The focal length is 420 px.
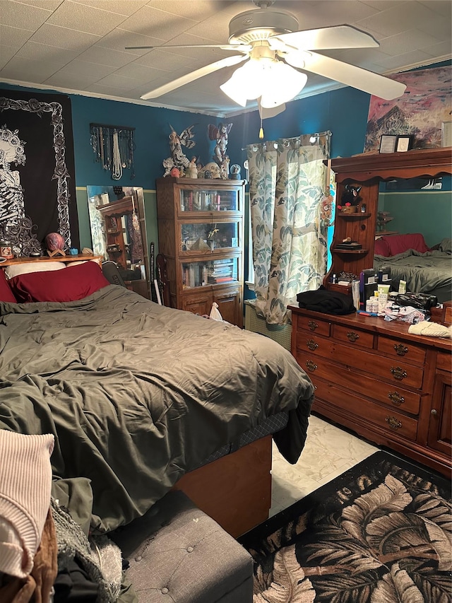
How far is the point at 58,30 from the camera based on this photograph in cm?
225

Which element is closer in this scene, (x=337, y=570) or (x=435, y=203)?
(x=337, y=570)

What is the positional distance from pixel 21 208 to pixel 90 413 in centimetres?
254

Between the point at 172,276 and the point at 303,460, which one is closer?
the point at 303,460

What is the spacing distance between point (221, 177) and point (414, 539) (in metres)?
3.43

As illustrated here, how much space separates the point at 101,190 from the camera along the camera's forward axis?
383cm

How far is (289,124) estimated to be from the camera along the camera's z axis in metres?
3.84

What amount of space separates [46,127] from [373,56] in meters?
2.53

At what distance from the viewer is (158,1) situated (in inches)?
74.9

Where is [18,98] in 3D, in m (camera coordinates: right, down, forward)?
(-1.62, -1.58, 3.30)

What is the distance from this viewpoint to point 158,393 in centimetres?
166

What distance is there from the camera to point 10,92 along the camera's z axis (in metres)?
3.26

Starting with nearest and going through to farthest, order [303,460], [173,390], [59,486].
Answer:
[59,486]
[173,390]
[303,460]

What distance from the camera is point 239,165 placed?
452 cm

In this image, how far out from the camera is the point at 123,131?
3863 mm

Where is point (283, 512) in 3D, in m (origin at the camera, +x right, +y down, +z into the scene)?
(0.29, 1.07, 2.15)

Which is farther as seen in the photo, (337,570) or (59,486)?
(337,570)

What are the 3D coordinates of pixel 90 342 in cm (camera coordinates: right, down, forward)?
(-72, 22, 222)

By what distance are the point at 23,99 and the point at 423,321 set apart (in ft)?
11.0

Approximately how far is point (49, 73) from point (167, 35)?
122 centimetres

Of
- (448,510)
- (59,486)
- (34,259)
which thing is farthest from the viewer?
(34,259)

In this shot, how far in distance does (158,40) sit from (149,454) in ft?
7.20

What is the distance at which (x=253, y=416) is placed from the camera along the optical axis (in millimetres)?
1896
